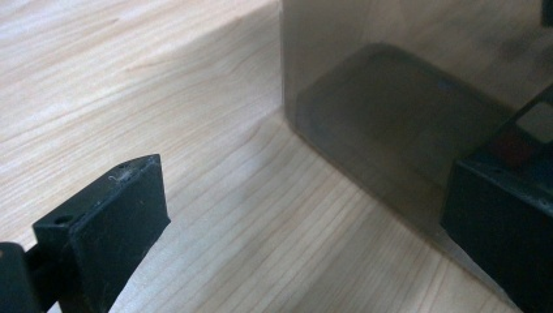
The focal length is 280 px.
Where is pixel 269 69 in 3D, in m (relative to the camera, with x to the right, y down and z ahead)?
(-0.005, -0.061, 0.200)

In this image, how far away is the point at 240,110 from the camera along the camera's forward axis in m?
0.178

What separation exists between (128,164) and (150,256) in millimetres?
65

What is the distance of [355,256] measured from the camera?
0.134 meters

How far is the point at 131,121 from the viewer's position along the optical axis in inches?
6.62

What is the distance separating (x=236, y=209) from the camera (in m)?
0.143

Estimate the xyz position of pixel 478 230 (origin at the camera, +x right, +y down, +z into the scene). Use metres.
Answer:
(0.055, 0.020, 0.077)

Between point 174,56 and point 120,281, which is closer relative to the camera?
point 120,281

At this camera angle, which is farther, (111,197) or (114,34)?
(114,34)

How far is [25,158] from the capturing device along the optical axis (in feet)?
0.494

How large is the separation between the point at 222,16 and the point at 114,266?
218 millimetres

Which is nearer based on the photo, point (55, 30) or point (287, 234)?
point (287, 234)

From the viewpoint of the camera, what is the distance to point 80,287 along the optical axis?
57mm

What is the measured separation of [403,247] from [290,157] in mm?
74

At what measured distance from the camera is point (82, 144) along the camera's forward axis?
0.517 ft

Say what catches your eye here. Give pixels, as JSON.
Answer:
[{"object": "storage box", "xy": [391, 123]}]

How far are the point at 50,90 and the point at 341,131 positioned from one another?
18.4 centimetres

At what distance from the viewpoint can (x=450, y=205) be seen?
8.5 cm
